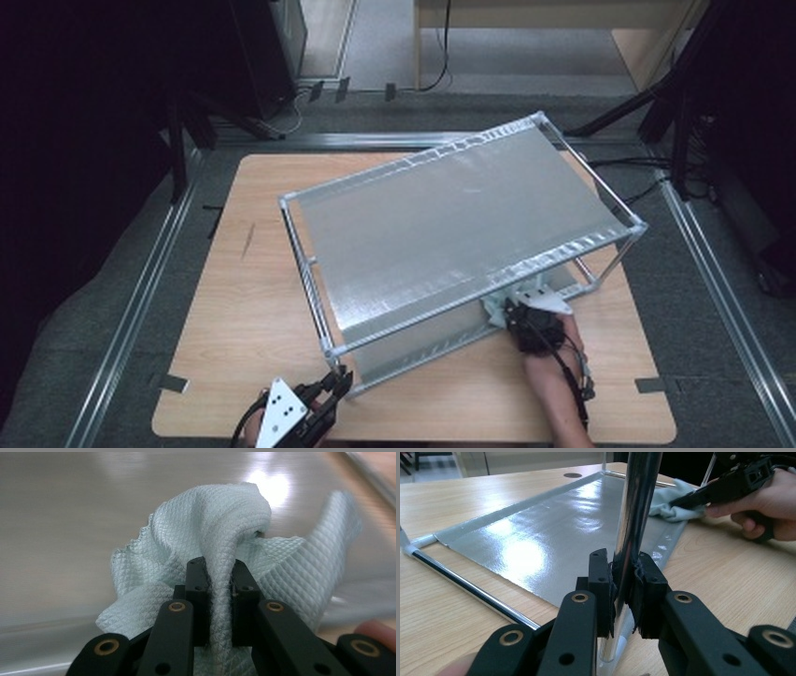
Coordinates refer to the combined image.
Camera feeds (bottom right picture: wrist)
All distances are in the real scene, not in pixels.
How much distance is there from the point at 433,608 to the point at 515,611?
71mm

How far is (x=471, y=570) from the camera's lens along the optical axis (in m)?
0.218

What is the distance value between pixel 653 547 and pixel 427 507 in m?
0.369

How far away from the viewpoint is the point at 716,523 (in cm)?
35.0

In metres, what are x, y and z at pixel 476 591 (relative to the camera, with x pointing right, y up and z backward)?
(-0.116, -0.026, -0.193)

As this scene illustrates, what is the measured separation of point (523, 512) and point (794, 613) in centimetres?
37.3

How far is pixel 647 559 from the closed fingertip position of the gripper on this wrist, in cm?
2.3

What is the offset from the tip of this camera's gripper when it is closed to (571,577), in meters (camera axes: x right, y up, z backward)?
(-0.038, -0.007, -0.105)

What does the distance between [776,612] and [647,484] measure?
0.693 feet

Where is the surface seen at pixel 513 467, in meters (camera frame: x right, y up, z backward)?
(-0.625, 0.717, -1.491)

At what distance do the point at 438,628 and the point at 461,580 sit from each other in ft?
0.187

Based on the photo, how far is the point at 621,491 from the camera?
45.6 cm

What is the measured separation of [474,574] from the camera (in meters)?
0.214

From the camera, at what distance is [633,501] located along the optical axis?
79 mm

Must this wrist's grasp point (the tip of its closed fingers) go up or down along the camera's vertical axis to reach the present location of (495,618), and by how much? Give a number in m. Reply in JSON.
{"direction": "down", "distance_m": 0.039}

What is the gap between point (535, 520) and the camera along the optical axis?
0.318 metres

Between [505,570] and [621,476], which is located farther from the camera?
[621,476]

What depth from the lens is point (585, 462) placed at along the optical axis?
6.020 ft

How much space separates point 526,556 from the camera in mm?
244

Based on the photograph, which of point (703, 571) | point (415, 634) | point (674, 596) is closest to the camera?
point (674, 596)

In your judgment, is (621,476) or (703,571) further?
(621,476)

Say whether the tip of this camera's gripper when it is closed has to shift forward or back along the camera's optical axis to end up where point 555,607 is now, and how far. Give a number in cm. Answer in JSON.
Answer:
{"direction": "forward", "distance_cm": 7.2}

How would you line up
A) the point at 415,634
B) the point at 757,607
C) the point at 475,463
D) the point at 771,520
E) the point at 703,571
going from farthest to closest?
the point at 475,463, the point at 771,520, the point at 703,571, the point at 757,607, the point at 415,634

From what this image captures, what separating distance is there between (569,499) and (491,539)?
0.598ft

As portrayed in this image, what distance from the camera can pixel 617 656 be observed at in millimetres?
144

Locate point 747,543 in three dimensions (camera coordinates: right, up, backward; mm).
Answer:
(226, 32, -303)

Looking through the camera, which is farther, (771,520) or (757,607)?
(771,520)
